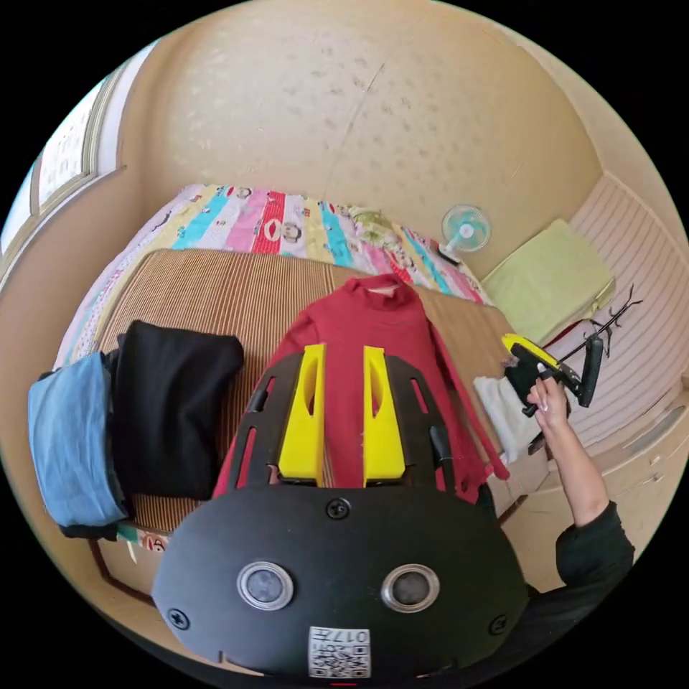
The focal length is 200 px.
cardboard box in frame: Nope.
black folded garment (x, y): (x=172, y=409)
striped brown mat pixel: (x=194, y=286)
